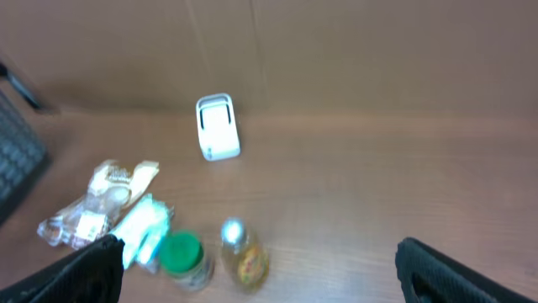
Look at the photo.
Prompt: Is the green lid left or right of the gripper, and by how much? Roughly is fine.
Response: Left 5 inches.

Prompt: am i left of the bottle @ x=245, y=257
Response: No.

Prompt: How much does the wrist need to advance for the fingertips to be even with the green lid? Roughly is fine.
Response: 10 inches.

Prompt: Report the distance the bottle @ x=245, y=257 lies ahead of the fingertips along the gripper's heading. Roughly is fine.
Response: 8 inches.

